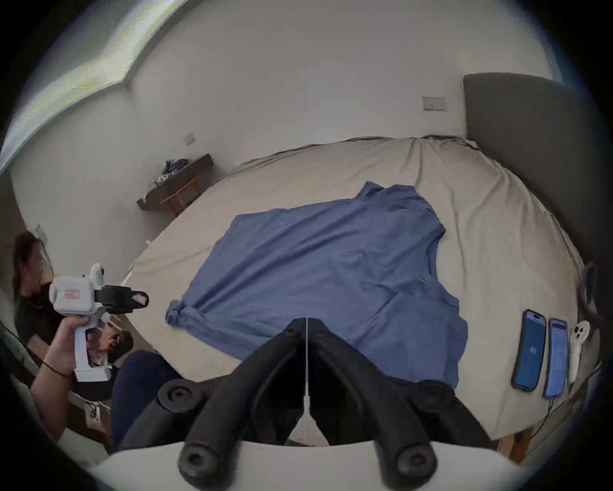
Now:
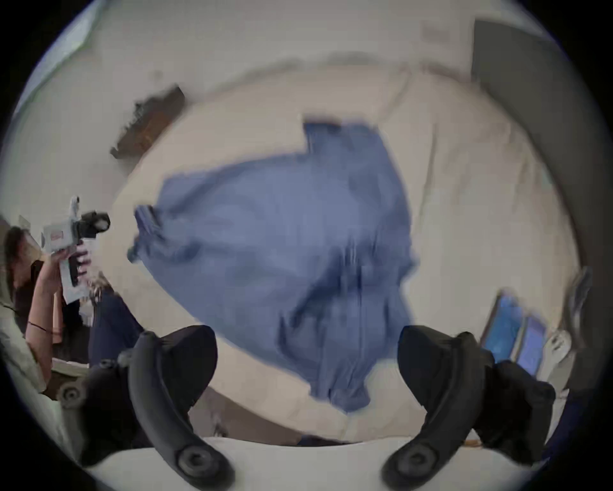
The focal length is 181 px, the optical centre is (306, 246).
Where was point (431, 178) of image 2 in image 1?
[456, 232]
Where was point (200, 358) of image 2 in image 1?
on the gripper
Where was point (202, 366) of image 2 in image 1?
on the gripper
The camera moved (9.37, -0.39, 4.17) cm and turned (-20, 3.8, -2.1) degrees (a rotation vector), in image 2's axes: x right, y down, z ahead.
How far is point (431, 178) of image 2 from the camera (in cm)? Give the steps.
Same point in image 1: (456, 232)
Lens distortion: too large to triangulate
Depth by eye ≈ 28.3 cm
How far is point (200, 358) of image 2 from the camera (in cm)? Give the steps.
Same point in image 1: it moves with the camera, so can't triangulate
Depth by eye ≈ 6.9 cm
